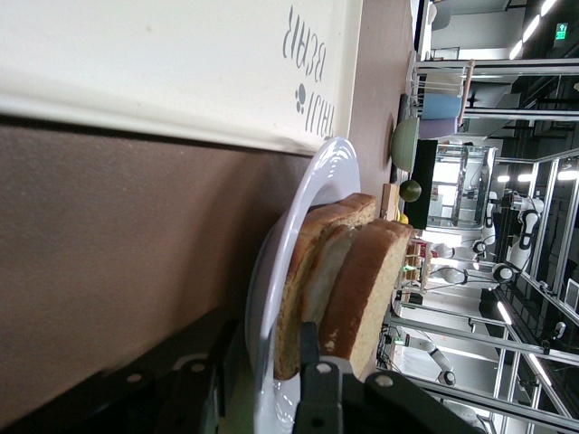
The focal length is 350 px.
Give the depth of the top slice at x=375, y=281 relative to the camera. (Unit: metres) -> 0.169
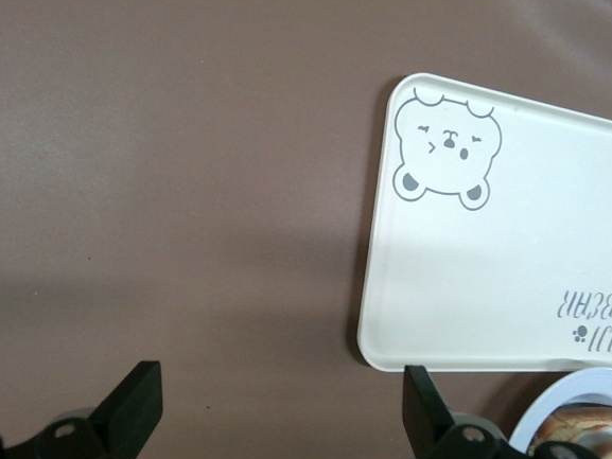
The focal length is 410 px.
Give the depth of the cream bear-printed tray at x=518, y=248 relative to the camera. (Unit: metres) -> 0.408
